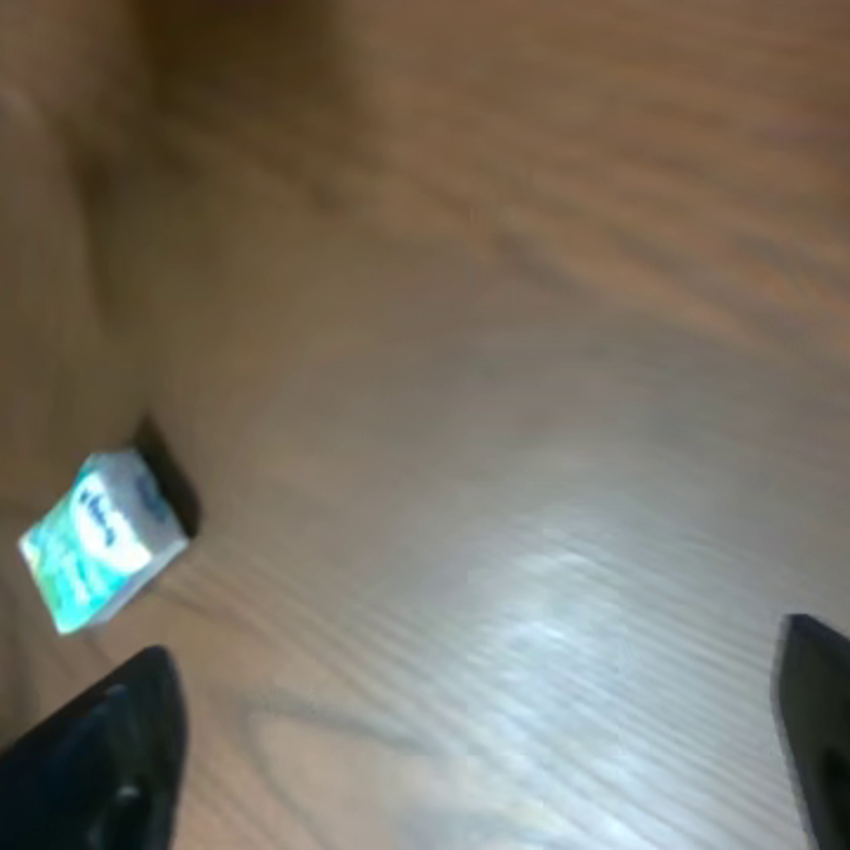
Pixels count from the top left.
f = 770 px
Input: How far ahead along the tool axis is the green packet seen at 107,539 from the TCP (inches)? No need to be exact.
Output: around 8 inches
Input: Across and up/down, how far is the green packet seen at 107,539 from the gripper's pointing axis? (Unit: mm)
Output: left 149 millimetres; down 106 millimetres
